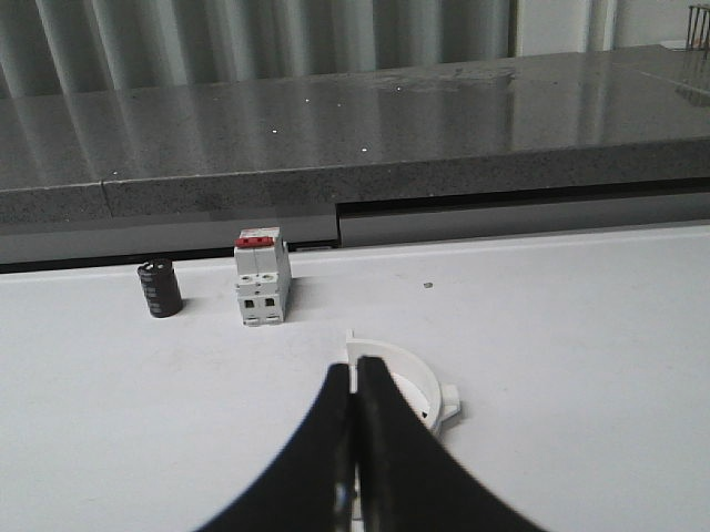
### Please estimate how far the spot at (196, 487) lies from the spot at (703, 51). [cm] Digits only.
107.4

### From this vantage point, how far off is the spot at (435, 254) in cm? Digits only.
57.1

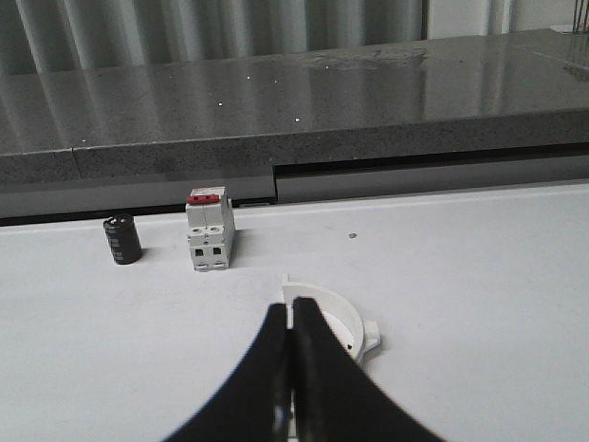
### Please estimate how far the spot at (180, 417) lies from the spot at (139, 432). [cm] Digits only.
2.7

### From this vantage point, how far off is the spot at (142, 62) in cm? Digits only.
102.5

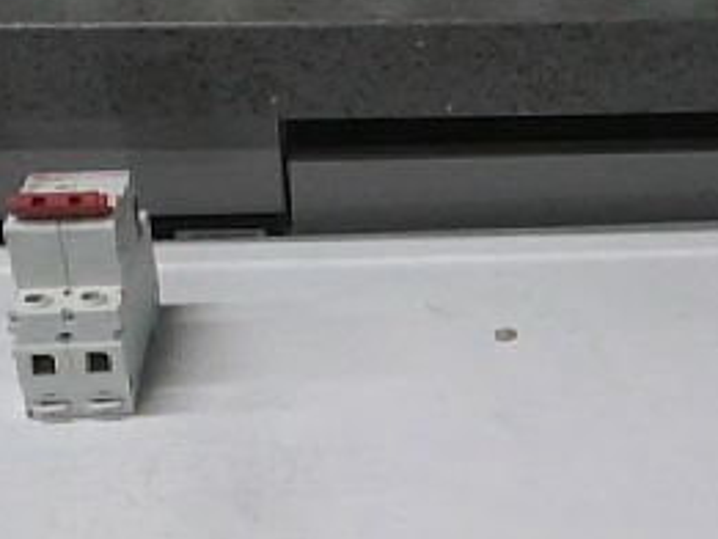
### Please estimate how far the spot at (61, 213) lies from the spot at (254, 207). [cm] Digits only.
14.1

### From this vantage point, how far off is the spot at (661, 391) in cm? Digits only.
47.1

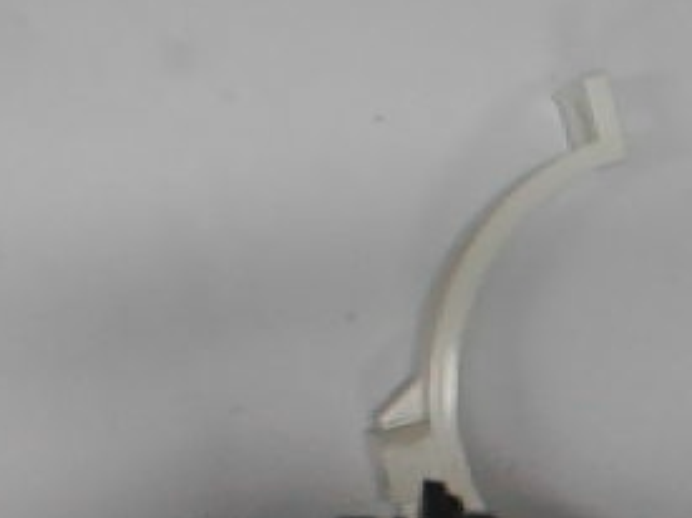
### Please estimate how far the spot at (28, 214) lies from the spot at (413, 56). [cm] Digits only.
9.5

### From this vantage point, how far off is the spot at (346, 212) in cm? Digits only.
28.7

